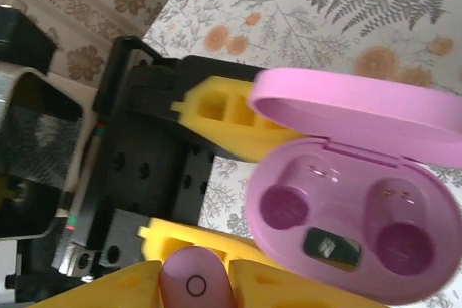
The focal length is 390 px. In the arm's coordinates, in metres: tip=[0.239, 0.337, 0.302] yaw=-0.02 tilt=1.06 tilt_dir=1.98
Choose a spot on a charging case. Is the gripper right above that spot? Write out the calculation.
Charging case: at (346, 192)
Where the gripper would land: (197, 278)
Gap right in the image ~ 0.030 m
Gap up in the image ~ 0.024 m
Image right, in the arm's axes = (cos(yaw), sin(yaw)) = (cos(-0.02), sin(-0.02)) = (1.000, -0.020)
Image up, in the arm's axes = (-sin(yaw), cos(yaw)) = (0.020, 1.000)
Move = gap right * image right + gap up * image up = 0.030 * (1.000, -0.020) + 0.024 * (0.020, 1.000) = (0.030, 0.023) m
Target = tip + move = (0.239, 0.337) + (0.030, 0.023) = (0.269, 0.360) m
Length of the move = sqrt(0.030**2 + 0.023**2) = 0.038 m
Lined up (within 0.02 m)? 0.038 >= 0.02, so no
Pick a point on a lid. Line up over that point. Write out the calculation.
Lid: at (424, 124)
Where the gripper would land: (197, 278)
Gap right in the image ~ 0.056 m
Gap up in the image ~ 0.024 m
Image right, in the arm's axes = (cos(yaw), sin(yaw)) = (cos(-0.02), sin(-0.02)) = (1.000, -0.020)
Image up, in the arm's axes = (-sin(yaw), cos(yaw)) = (0.020, 1.000)
Move = gap right * image right + gap up * image up = 0.056 * (1.000, -0.020) + 0.024 * (0.020, 1.000) = (0.056, 0.023) m
Target = tip + move = (0.239, 0.337) + (0.056, 0.023) = (0.295, 0.360) m
Length of the move = sqrt(0.056**2 + 0.023**2) = 0.061 m
Lined up to begin with (within 0.02 m)? 0.061 >= 0.02, so no
